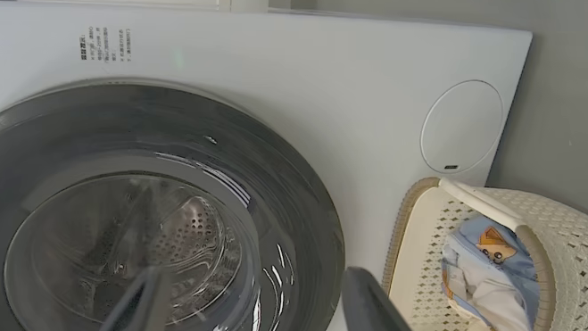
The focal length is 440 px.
> Looking at this photo, what's the depth of the spot at (0, 144)?
[A] 22.3 centimeters
[B] 14.6 centimeters
[C] 34.1 centimeters
[C] 34.1 centimeters
> Between the spot at (19, 4) and the spot at (0, 144), what's the distance?
[A] 23.2 centimeters
[B] 44.1 centimeters
[C] 12.2 centimeters
[C] 12.2 centimeters
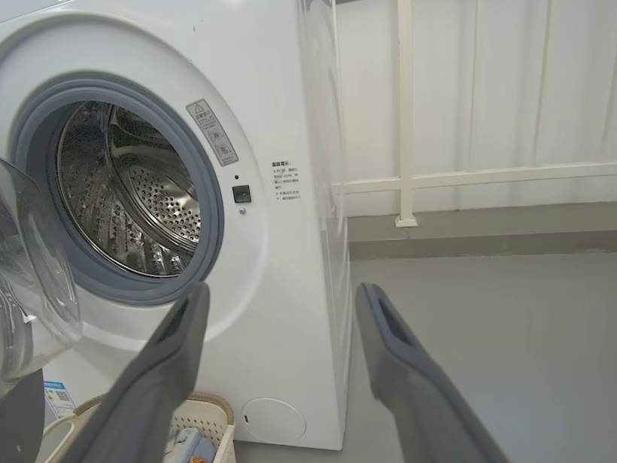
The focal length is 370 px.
> Looking at this photo, what's the depth of the spot at (368, 254)?
[A] 11.4 centimeters
[B] 117.9 centimeters
[C] 24.8 centimeters
[D] 54.0 centimeters
[B] 117.9 centimeters
> Between the spot at (53, 95) and the spot at (368, 254), what's the distance?
[A] 93.0 centimeters
[B] 196.4 centimeters
[C] 44.1 centimeters
[A] 93.0 centimeters
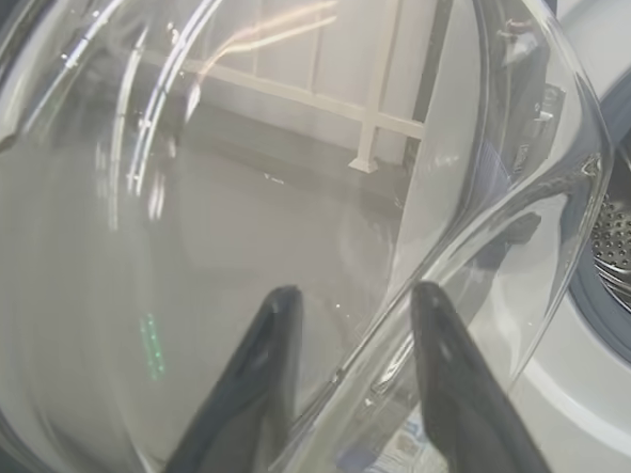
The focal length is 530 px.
> Looking at this photo, what's the depth of the spot at (627, 122)?
[A] 73.4 centimeters
[B] 36.5 centimeters
[B] 36.5 centimeters
> Between the spot at (620, 380) and the spot at (603, 463), what's the distance?
[A] 6.0 centimeters
[B] 2.8 centimeters
[C] 4.1 centimeters
[D] 8.8 centimeters
[D] 8.8 centimeters
